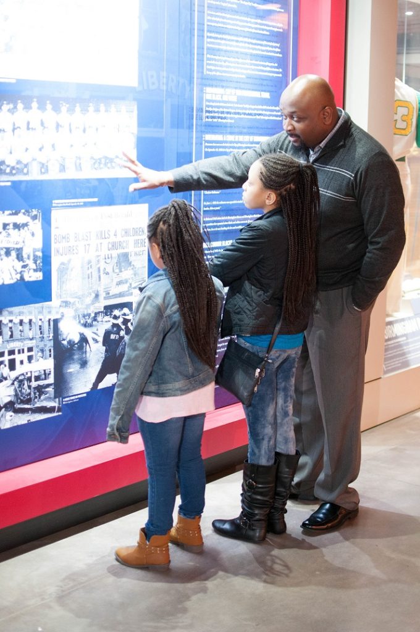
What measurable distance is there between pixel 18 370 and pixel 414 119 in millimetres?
2875

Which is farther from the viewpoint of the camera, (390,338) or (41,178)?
(390,338)

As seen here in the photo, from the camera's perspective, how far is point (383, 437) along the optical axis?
15.5 feet

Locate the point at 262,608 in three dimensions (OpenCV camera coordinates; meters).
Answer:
(0.18, 1.00, 2.84)

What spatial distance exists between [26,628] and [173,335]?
1068mm

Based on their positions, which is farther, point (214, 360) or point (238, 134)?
point (238, 134)

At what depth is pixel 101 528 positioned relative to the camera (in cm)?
344

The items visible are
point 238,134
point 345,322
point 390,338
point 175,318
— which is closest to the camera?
point 175,318

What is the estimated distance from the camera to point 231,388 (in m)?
3.16

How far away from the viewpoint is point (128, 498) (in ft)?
12.0

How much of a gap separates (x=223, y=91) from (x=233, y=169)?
2.35ft

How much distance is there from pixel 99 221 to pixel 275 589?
1644 millimetres

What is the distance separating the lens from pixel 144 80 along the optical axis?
3.62 metres

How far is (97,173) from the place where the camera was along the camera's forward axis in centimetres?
349

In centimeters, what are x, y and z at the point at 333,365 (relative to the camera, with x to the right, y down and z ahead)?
(51, 20, 344)

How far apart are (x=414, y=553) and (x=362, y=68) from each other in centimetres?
249

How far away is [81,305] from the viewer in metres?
3.54

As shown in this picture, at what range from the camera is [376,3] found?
4.35 metres

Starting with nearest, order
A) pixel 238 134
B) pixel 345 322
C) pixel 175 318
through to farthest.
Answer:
1. pixel 175 318
2. pixel 345 322
3. pixel 238 134

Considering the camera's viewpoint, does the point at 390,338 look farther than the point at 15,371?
Yes

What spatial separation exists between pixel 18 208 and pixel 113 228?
0.50 meters

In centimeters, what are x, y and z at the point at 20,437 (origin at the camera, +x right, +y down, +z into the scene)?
(-77, 49, 339)

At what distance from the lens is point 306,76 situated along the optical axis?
3248mm
